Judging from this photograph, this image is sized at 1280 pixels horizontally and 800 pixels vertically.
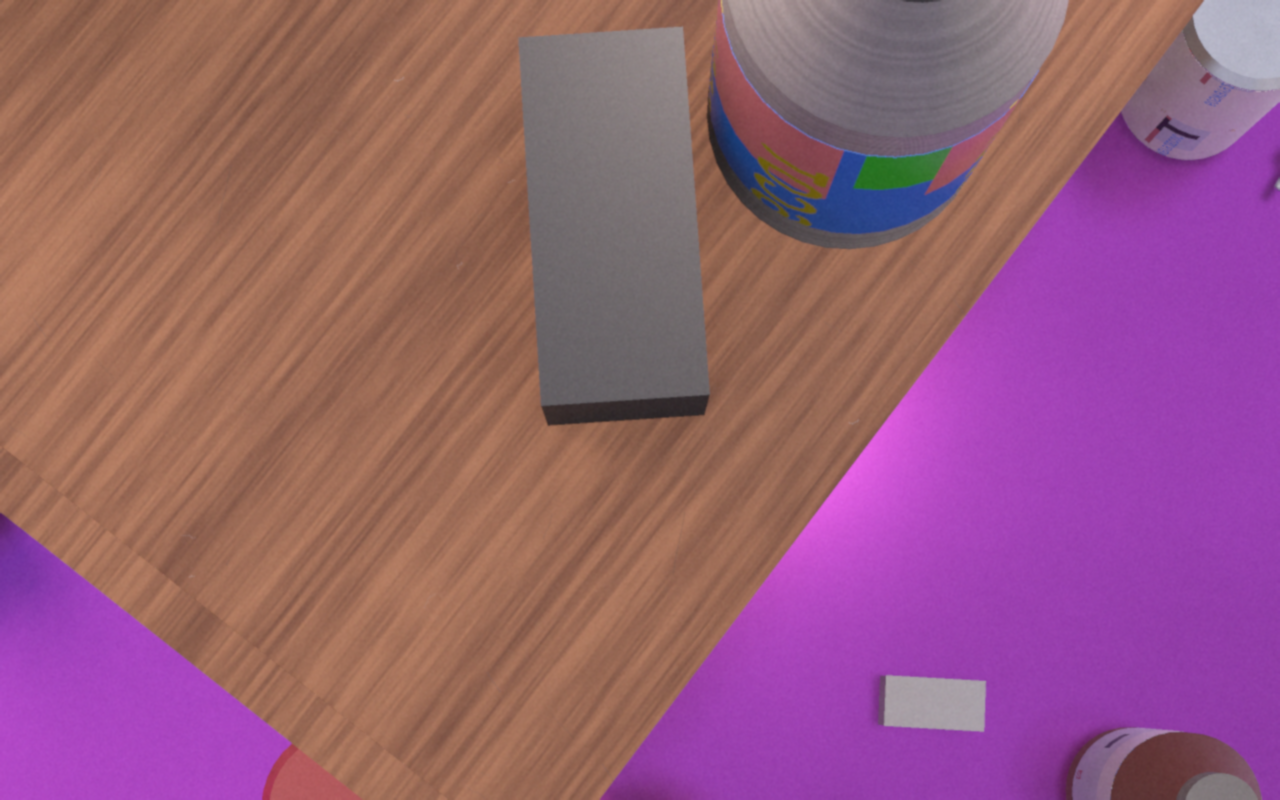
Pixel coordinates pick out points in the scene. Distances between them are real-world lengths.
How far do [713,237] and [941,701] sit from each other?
0.528 meters

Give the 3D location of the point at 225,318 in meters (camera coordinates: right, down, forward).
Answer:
(-0.087, -0.017, 0.422)

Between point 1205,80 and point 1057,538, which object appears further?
point 1057,538

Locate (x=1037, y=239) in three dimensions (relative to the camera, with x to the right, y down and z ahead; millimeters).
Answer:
(191, -77, 964)

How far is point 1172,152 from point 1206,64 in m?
0.108

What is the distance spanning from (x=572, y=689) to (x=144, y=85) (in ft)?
0.518

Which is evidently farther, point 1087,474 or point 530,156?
point 1087,474

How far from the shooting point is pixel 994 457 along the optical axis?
3.113 feet

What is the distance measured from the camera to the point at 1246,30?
852 mm

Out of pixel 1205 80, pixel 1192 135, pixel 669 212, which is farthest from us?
pixel 1192 135

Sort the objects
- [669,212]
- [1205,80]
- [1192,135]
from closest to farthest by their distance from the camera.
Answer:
[669,212]
[1205,80]
[1192,135]

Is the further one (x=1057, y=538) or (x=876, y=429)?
(x=1057, y=538)

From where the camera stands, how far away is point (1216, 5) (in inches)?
33.59

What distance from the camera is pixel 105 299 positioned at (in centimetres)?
42.3

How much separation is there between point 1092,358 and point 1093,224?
65mm

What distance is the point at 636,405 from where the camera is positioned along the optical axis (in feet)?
1.305

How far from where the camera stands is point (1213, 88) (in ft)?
2.837

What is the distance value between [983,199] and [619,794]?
1.820 ft

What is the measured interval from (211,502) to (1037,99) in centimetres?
19.4

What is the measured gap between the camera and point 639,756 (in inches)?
36.58

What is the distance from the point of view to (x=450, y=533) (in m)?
0.416

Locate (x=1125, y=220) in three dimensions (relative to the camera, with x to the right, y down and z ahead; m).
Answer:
(0.234, -0.086, 0.965)

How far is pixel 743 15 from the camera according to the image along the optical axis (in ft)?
1.109
